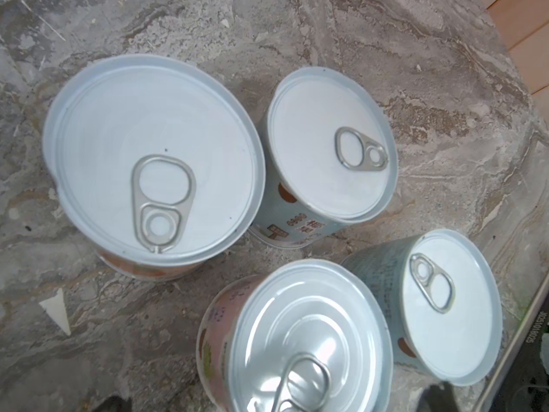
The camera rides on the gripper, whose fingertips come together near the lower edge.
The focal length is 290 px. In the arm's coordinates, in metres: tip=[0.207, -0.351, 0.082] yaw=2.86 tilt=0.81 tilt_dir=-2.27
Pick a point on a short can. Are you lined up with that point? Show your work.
Short can: pixel (294, 342)
Where the gripper would land, going straight down: (253, 402)
Gap right in the image ≈ 0.016 m
Gap up in the image ≈ 0.018 m
Image right, in the arm's axes = (cos(yaw), sin(yaw)) = (cos(2.86), sin(2.86)) = (-0.961, 0.278)
Image up, in the arm's axes = (-sin(yaw), cos(yaw)) = (-0.278, -0.961)
Move = gap right · image right + gap up · image up = 0.016 · (-0.961, 0.278) + 0.018 · (-0.278, -0.961) = (-0.020, -0.013) m
New position = tip + move = (0.207, -0.351) + (-0.020, -0.013) = (0.187, -0.364) m
Length of the move = √((-0.020)² + (-0.013)²) = 0.024 m
Lined up (within 0.02 m)? 0.024 ≥ 0.02, so no
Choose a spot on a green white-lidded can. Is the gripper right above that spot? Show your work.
Green white-lidded can: pixel (427, 277)
Where the gripper would land, going straight down: (253, 402)
Gap right in the image ≈ 0.096 m
Gap up in the image ≈ 0.046 m
Image right, in the arm's axes = (cos(yaw), sin(yaw)) = (cos(2.86), sin(2.86)) = (-0.961, 0.278)
Image up, in the arm's axes = (-sin(yaw), cos(yaw)) = (-0.278, -0.961)
Move = gap right · image right + gap up · image up = 0.096 · (-0.961, 0.278) + 0.046 · (-0.278, -0.961) = (-0.105, -0.018) m
New position = tip + move = (0.207, -0.351) + (-0.105, -0.018) = (0.102, -0.369) m
Length of the move = √((-0.105)² + (-0.018)²) = 0.107 m
Lined up (within 0.02 m)? 0.107 ≥ 0.02, so no
